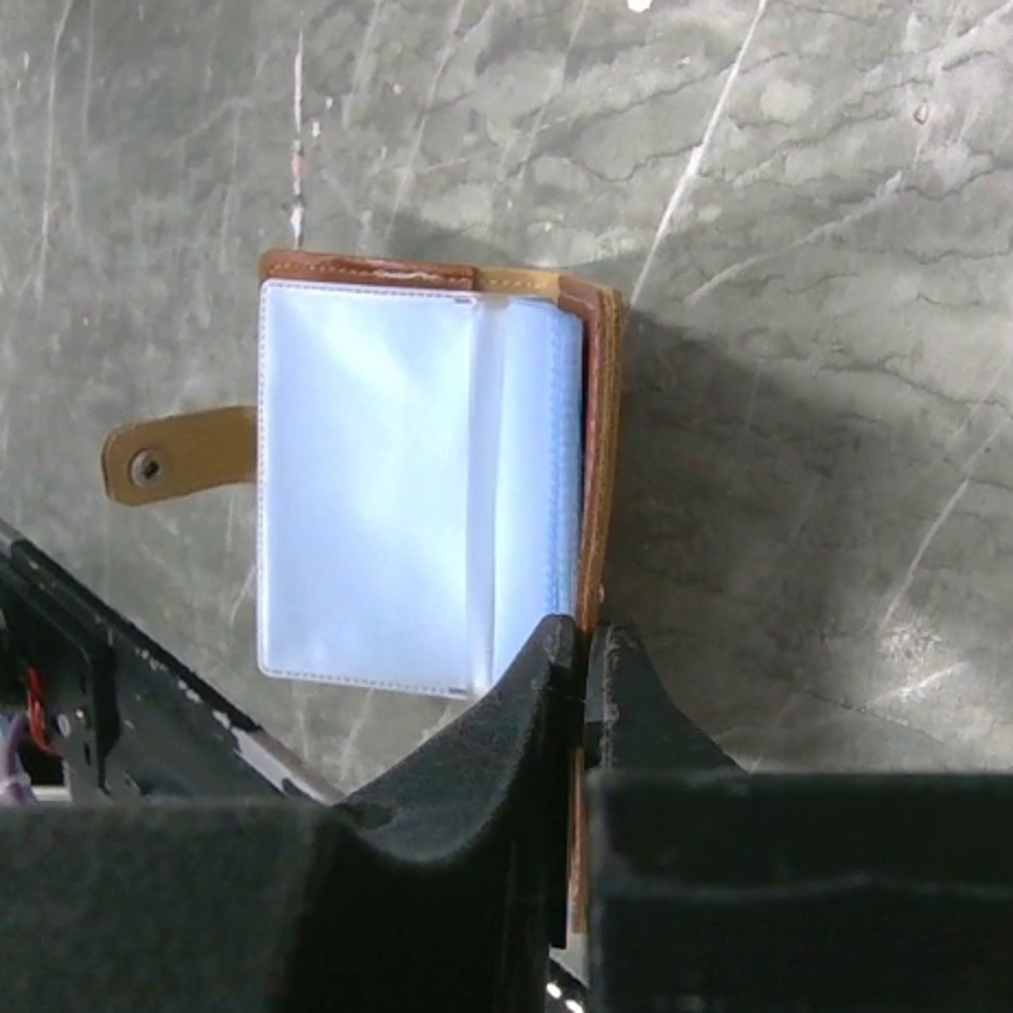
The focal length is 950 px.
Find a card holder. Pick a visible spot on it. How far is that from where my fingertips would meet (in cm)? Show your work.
Where the fingertips would meet: at (593, 640), depth ≈ 14.9 cm
Card holder: at (416, 377), depth ≈ 20.3 cm
Forward = object depth - fingertip depth = 20.3 - 14.9 = 5.4 cm
Right of the fingertips ≈ -4.0 cm
Down from the fingertips ≈ -4.9 cm
Straight-line distance = √(forward² + right² + down²) = √(5.4² + (-4.0)² + (-4.9)²) = 8.3 cm
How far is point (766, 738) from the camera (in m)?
0.188
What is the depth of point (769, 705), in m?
0.187
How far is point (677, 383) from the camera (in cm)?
18.8
